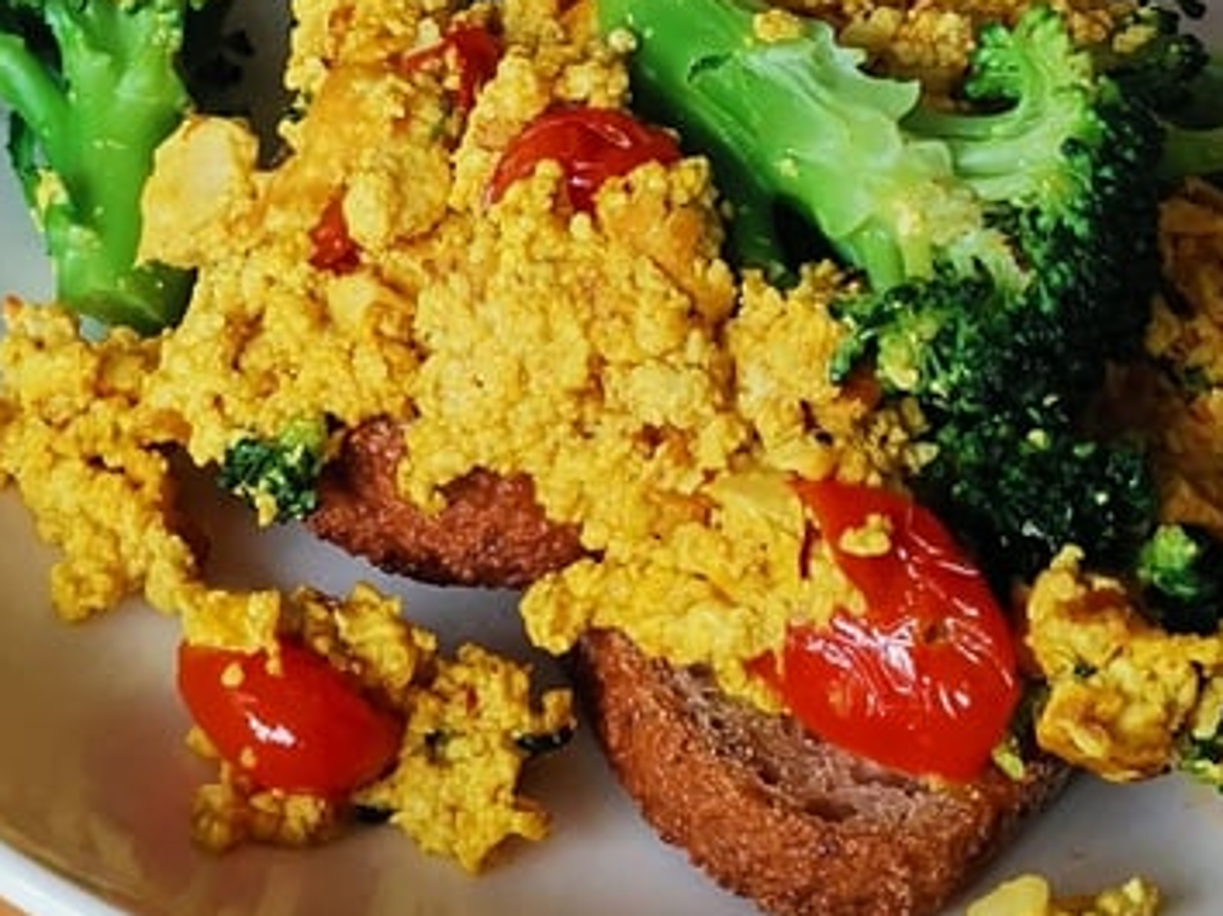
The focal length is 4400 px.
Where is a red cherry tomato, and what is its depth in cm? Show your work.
Location: (903, 641)
Edge pixels: (855, 485), (941, 776)
Apparent size = √((941 - 855)² + (776 - 485)²) = 303 px
Physical size ≈ 3.3 cm
Depth = focal length · physical size / apparent size = 4400 · 3.3 / 303 = 47.9 cm
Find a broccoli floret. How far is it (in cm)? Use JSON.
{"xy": [934, 236], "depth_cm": 49.7}
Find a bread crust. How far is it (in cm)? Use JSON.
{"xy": [727, 744], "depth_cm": 49.2}
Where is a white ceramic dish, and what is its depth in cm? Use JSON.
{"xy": [620, 914], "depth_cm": 49.4}
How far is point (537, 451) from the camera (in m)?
0.497
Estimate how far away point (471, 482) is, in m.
0.510
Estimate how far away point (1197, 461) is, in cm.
50.8
